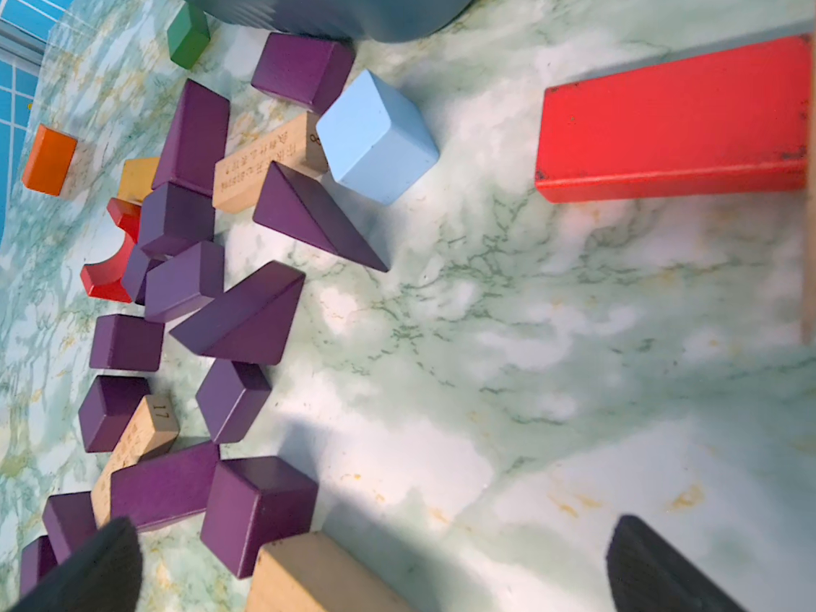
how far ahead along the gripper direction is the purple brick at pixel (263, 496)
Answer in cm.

Around 5.6cm to go.

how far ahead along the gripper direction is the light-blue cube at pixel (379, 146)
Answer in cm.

Around 10.4cm to go.

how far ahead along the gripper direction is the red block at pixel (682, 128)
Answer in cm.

Around 6.0cm to go.

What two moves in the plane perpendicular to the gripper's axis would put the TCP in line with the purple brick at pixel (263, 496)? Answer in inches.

You'd move 1.4in left and 2.2in down.

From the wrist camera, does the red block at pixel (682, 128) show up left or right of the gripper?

Looks like right.

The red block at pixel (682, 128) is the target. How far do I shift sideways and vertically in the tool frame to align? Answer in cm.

It's 7.8cm right and 6.3cm up.

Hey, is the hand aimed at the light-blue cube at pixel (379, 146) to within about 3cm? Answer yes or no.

No

